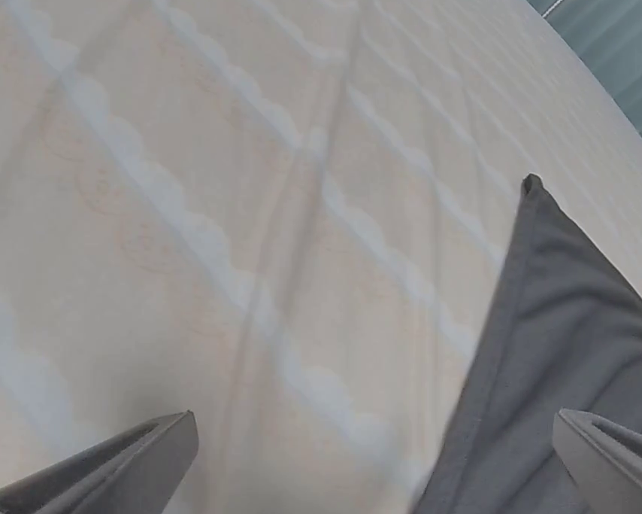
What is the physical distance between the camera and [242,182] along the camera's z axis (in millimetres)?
168

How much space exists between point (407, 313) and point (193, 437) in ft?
0.370

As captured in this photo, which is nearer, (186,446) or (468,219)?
(186,446)

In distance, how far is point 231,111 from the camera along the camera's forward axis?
0.598ft

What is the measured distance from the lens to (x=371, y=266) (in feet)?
0.608

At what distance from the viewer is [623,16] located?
96.4 cm

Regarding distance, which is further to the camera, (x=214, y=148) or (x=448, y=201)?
(x=448, y=201)

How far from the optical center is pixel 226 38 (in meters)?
0.203

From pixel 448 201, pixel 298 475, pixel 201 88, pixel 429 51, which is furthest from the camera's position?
pixel 429 51

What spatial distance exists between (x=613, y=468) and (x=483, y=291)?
16.5 cm

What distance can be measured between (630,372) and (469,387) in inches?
7.81

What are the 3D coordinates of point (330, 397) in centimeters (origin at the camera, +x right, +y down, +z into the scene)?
(0.3, 5.5, 14.8)

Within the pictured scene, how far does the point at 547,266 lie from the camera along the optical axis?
0.255 m

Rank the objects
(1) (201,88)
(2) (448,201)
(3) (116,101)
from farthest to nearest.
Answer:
(2) (448,201), (1) (201,88), (3) (116,101)

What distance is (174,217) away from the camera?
0.146 m

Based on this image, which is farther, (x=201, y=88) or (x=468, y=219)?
(x=468, y=219)

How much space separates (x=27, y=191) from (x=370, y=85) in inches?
8.40

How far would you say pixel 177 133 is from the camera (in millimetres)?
162

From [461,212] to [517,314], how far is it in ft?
0.242

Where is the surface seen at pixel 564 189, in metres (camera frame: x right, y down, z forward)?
(0.249, -0.068, 0.349)

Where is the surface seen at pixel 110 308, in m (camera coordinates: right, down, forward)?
(-0.070, 0.017, 0.122)

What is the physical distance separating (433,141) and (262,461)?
22.5 cm

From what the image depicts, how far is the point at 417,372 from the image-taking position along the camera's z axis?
6.77 inches
